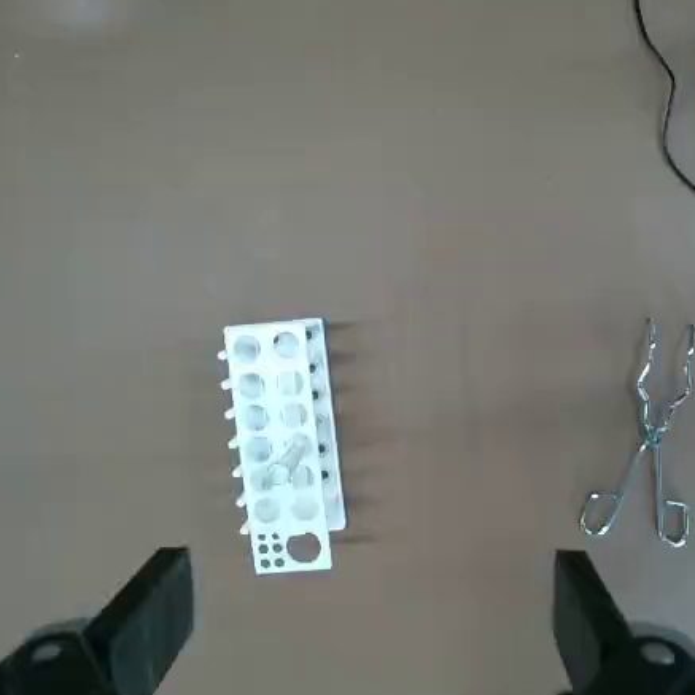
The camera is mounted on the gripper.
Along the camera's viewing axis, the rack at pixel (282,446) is 21 inches out.
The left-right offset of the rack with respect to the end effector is 4 inches to the left.
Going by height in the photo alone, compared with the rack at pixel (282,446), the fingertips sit lower.
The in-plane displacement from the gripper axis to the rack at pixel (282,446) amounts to 4 inches to the left and 3 inches down.
